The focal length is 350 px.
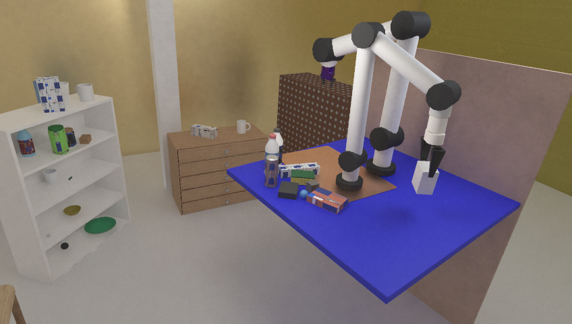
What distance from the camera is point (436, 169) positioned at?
1.212 metres

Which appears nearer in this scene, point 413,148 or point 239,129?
point 413,148

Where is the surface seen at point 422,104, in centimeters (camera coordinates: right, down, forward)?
(68.6, -28.6, 174.0)

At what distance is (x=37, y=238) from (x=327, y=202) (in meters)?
1.546

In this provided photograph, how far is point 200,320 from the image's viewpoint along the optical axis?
1.793 metres

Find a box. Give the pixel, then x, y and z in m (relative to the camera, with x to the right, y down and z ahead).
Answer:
(327,200), at (0.161, 0.148, 1.343)

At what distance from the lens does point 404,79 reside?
1445 millimetres

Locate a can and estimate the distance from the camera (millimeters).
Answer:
[271, 171], 1414 millimeters

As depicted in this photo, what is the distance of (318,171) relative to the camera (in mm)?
1581

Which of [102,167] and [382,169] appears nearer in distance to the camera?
[382,169]

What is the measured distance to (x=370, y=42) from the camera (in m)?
1.216

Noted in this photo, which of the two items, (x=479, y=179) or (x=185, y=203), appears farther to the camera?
(x=185, y=203)

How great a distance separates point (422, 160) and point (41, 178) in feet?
6.782

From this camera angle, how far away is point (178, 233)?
2423mm

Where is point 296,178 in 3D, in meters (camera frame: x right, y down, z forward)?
(0.044, 0.070, 1.473)

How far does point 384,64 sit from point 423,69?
73.7 centimetres

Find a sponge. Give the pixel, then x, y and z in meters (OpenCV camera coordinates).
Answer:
(301, 176), at (0.067, 0.062, 1.473)

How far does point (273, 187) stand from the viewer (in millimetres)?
1450

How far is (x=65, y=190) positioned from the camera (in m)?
1.965

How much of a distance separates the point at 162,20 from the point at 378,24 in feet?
5.604
